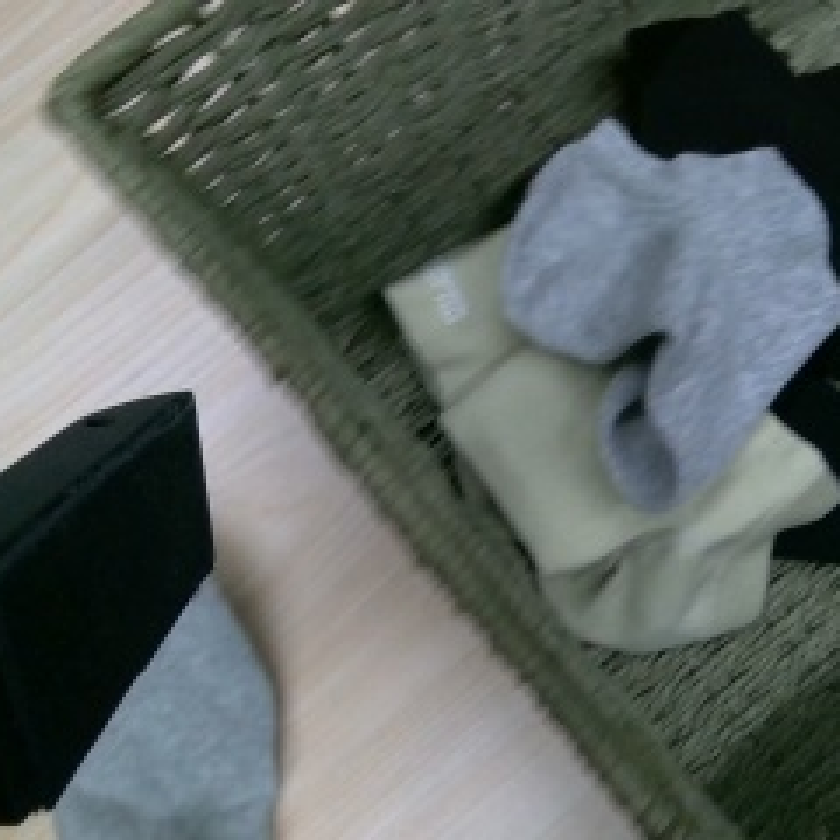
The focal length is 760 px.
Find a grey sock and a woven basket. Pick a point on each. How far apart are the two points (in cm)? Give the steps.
Grey sock: at (670, 285), depth ~ 18.8 cm
Woven basket: at (320, 134), depth ~ 20.2 cm
Difference across the image ~ 10.0 cm
Depth difference = 20.2 - 18.8 = 1.4 cm
Total distance = sqrt(difference across the image**2 + depth difference**2) = sqrt(10.0**2 + 1.4**2) = 10.1 cm
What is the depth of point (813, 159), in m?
0.218
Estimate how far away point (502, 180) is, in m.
0.254
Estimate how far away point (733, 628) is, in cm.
22.9
